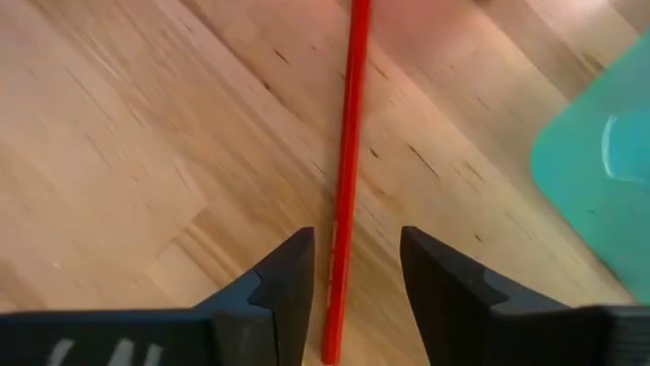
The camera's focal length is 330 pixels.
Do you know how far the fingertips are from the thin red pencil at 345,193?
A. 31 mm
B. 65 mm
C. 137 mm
A
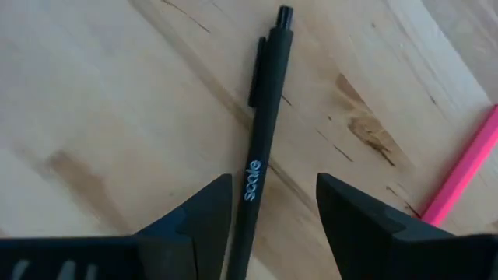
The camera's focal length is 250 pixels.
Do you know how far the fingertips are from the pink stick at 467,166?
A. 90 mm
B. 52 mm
A
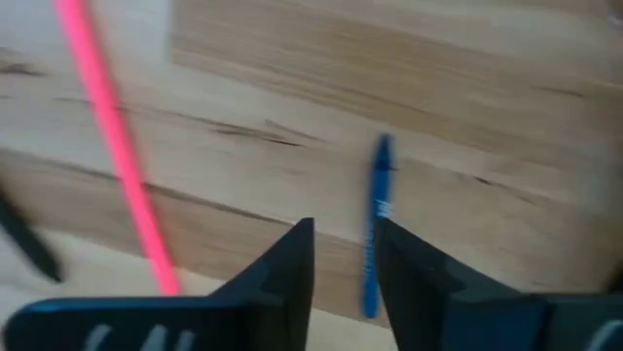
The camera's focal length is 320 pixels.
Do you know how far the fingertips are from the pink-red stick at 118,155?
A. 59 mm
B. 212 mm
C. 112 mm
C
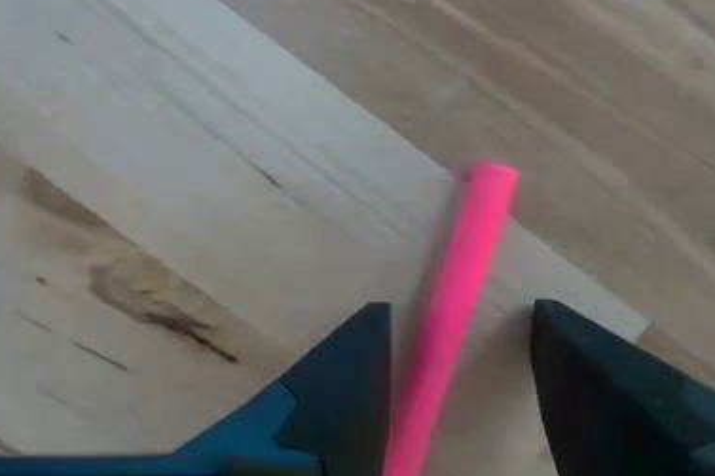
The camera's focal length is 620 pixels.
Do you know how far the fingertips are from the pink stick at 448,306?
5 mm.
